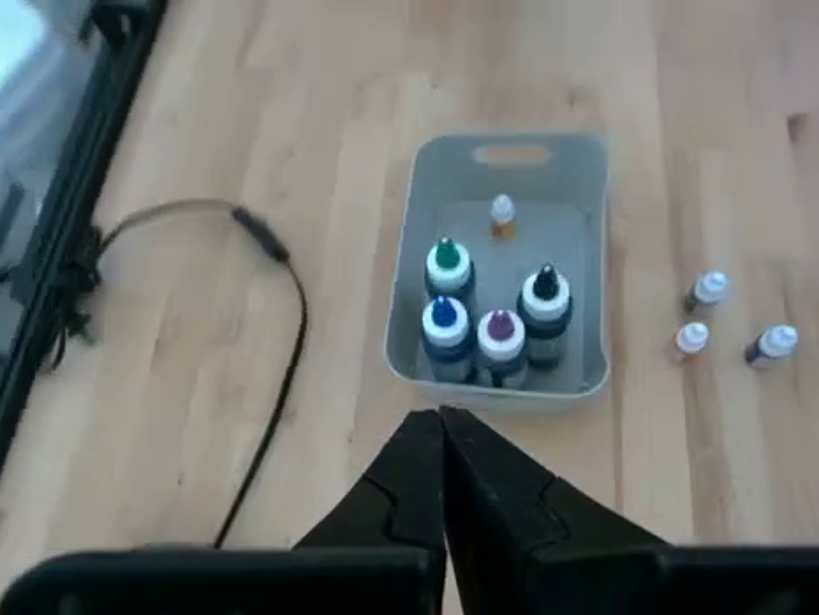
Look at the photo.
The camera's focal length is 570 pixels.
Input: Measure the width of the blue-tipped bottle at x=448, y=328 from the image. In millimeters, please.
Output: My estimate is 31 mm.
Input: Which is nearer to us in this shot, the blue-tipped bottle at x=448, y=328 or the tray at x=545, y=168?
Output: Should be the blue-tipped bottle.
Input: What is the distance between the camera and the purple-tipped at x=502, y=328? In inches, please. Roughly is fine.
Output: Depth: 13 in.
